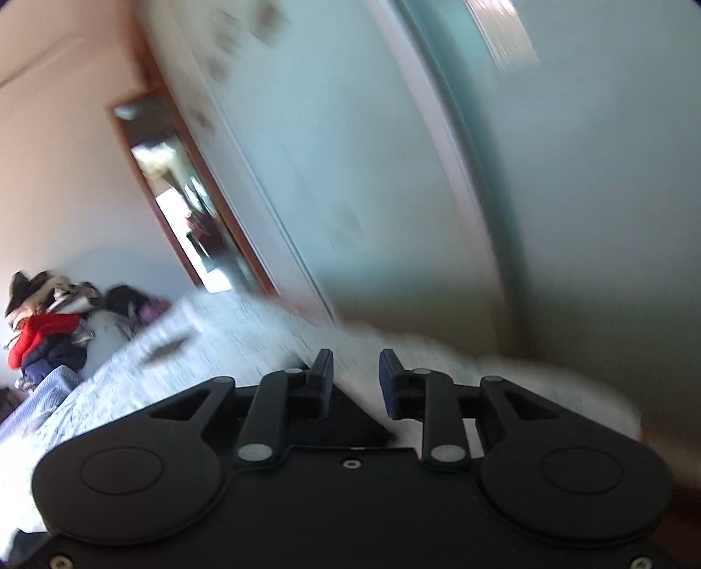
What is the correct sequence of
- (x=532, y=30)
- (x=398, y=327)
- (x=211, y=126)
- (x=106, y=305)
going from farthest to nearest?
(x=106, y=305)
(x=211, y=126)
(x=398, y=327)
(x=532, y=30)

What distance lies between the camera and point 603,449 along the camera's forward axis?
1.82 inches

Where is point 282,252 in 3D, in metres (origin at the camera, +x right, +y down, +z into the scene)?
(-0.264, -0.120, 1.207)

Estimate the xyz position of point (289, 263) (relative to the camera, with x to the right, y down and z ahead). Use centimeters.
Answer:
(-24.0, -7.9, 121.5)

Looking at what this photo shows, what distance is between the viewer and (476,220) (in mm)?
408

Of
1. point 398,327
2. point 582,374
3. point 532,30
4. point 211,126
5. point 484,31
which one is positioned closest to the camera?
point 532,30

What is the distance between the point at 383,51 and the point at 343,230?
43.1 cm

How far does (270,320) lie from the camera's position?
44.2 centimetres

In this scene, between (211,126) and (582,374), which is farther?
(211,126)

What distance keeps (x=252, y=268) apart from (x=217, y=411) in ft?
5.879

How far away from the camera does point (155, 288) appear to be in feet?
7.810

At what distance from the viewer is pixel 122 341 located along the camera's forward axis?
183.1cm

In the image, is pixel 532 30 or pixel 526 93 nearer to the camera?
pixel 532 30

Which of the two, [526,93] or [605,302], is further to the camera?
[605,302]

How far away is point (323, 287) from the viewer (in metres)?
1.066

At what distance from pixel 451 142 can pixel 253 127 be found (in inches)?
24.80

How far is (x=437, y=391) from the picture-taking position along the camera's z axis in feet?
0.274

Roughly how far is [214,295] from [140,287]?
2159 mm

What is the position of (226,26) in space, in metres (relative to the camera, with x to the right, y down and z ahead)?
(-0.319, -0.647, 0.581)

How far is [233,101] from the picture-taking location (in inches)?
31.33

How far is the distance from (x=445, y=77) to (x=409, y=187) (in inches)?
7.31

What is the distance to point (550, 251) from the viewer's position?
0.378 metres

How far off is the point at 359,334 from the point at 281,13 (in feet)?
1.884
